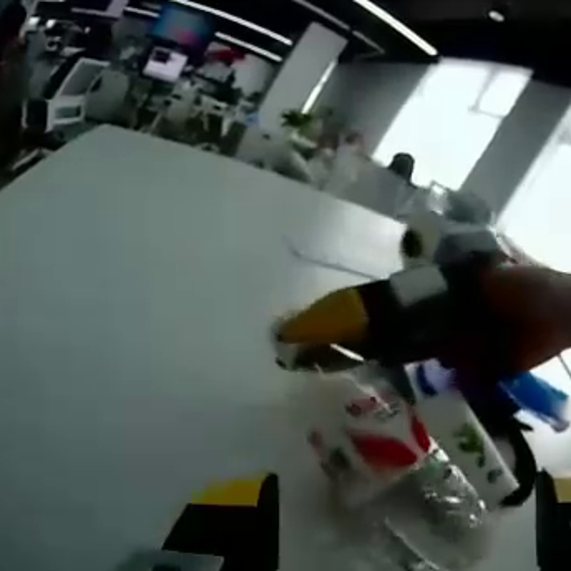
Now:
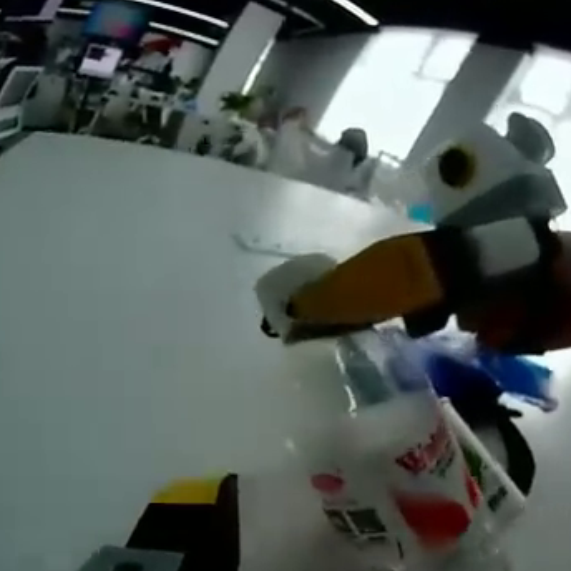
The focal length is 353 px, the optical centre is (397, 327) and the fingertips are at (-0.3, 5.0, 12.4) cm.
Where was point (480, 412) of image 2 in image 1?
[497, 424]
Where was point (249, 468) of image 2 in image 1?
[286, 466]
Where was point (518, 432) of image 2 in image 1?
[527, 444]
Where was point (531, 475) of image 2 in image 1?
[532, 482]
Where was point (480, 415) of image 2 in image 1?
[497, 427]
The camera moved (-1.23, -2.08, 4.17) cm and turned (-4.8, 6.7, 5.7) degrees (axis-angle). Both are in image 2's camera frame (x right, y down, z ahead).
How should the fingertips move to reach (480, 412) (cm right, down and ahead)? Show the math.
Match in image 1: (497, 424)
Lens distortion: small
With the camera's turn undone = (497, 424) rotated by (4.8, -6.7, -5.7) degrees = (460, 383)
Parallax in y = 383 - 412 = -29 px
Pixels from centre = 383 - 327 = 56 px
Depth = (focal length · move down - pixels from centre · move ahead) / parallax = (353 · (-2.08) - 56 · 4.17) / (-29) = (-734.24 - 233.52) / (-29) = -967.76 / (-29) = 33.4 cm
Right of the camera ≈ 8.2 cm
Down from the camera ≈ 8.4 cm
From the fingertips = (right, down, depth) - fingertips = (8.2, 8.4, 33.4) - (-0.3, 5.0, 12.4) = (8.5, 3.4, 21.0) cm
Would the fingertips close on that exact spot? no
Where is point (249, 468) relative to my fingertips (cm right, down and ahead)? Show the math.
Match in image 1: (286, 466)
Lens distortion: too large to triangulate
Depth ≈ 17.3 cm
Right of the camera ≈ -8.3 cm
Down from the camera ≈ 7.9 cm
From the fingertips = (right, down, depth) - fingertips = (-8.3, 7.9, 17.3) - (-0.3, 5.0, 12.4) = (-8.0, 2.9, 4.9) cm
Would the fingertips close on that exact spot? no
